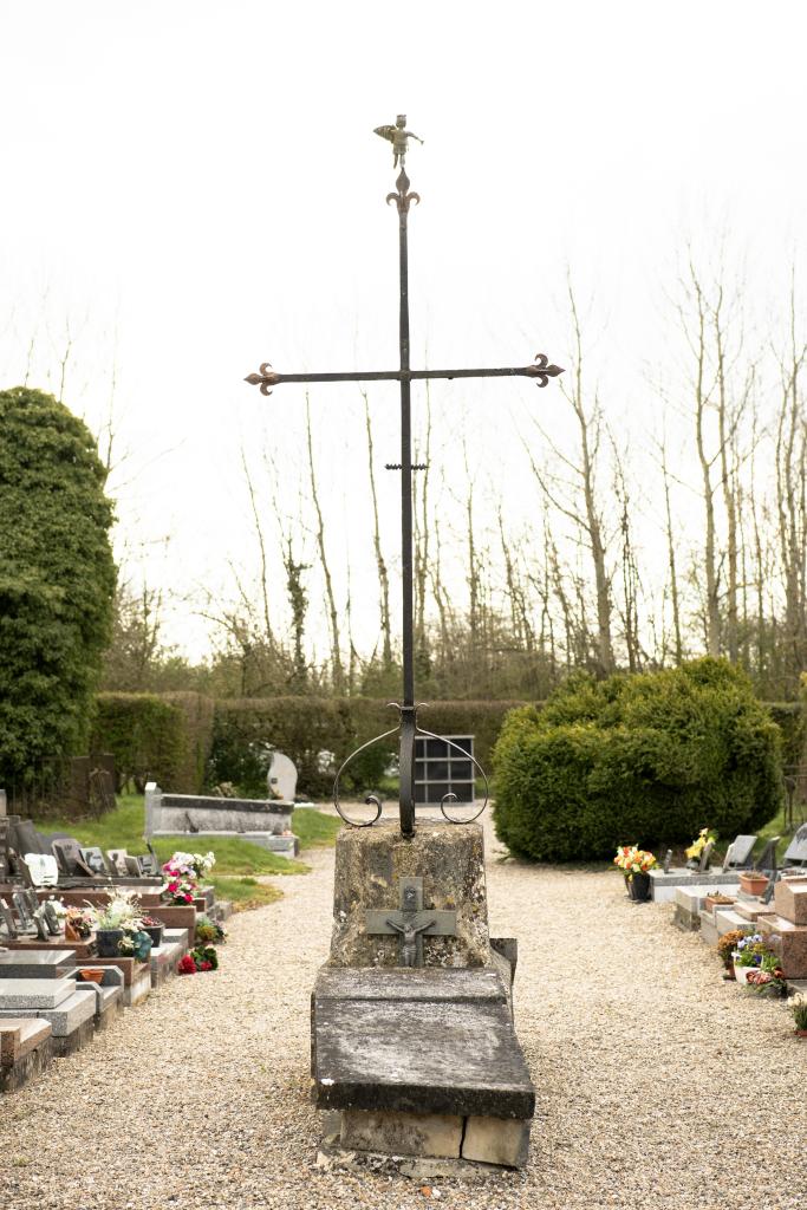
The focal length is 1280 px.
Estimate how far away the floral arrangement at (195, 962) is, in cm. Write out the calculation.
Edge pixels: (177, 965), (217, 959)
Real size ≈ 33.7 cm
Size in the image = sqrt((217 - 177)^2 + (965 - 959)^2) = 40 px
Depth = focal length * real size / size in the image = 1280 * 33.7 / 40 = 1078.4 cm
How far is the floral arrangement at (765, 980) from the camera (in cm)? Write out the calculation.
Edge pixels: (745, 984), (788, 984)
Real size ≈ 30.4 cm
Size in the image = 788 - 745 = 43 px
Depth = focal length * real size / size in the image = 1280 * 30.4 / 43 = 904.9 cm
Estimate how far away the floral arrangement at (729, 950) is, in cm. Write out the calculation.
Edge pixels: (742, 929), (726, 971)
Real size ≈ 35.3 cm
Size in the image = sqrt((742 - 726)^2 + (971 - 929)^2) = 45 px
Depth = focal length * real size / size in the image = 1280 * 35.3 / 45 = 1004.1 cm
